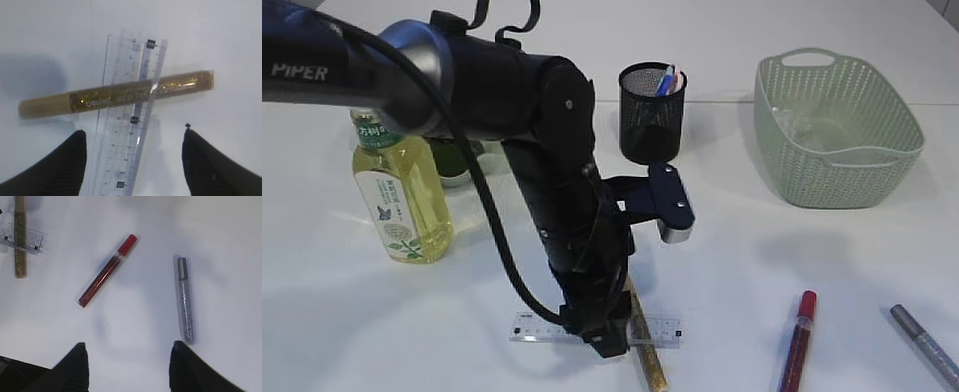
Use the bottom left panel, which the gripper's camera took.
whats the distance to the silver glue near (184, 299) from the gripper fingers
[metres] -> 0.234 m
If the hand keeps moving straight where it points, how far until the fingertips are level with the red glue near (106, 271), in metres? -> 0.228 m
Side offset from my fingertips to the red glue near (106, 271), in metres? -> 0.027 m left
